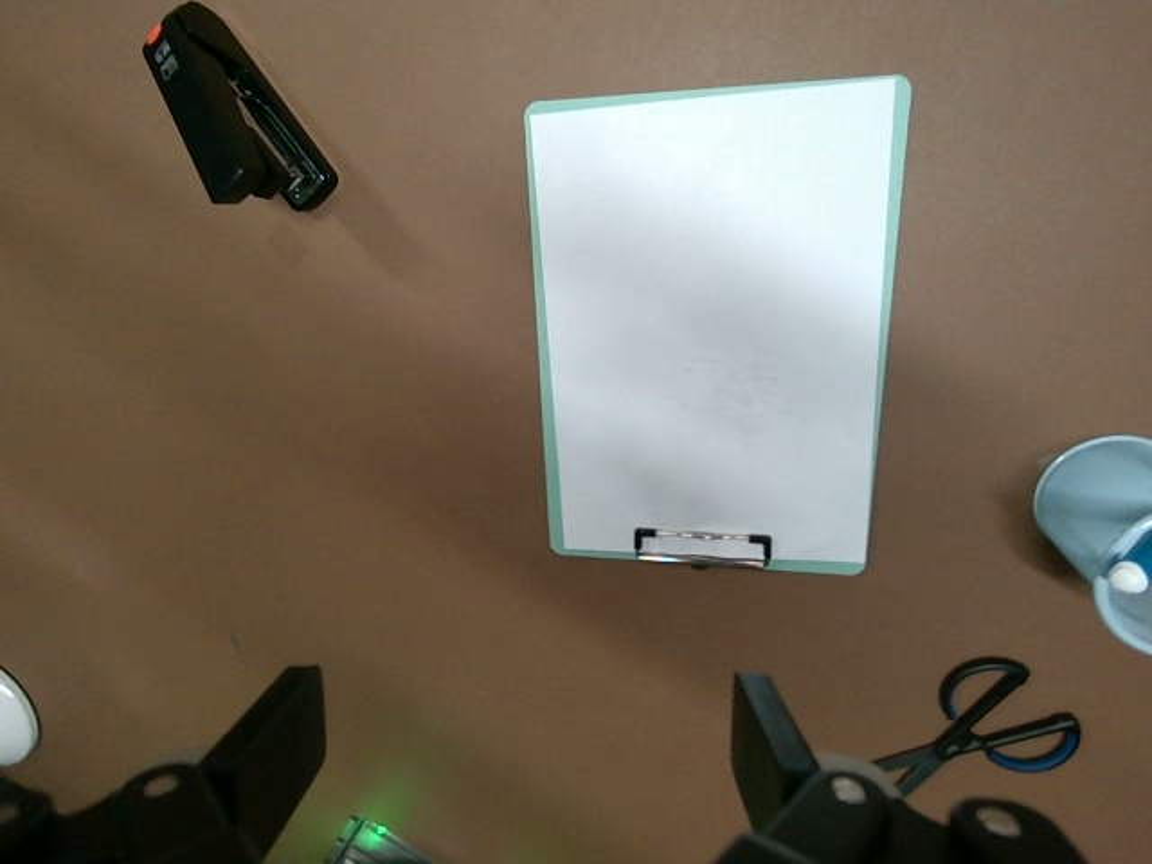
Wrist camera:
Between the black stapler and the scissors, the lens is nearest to the black stapler.
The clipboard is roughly 22.1 centimetres across.
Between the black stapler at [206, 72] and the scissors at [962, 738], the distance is 66.4 centimetres.
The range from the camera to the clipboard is 42.7 centimetres.
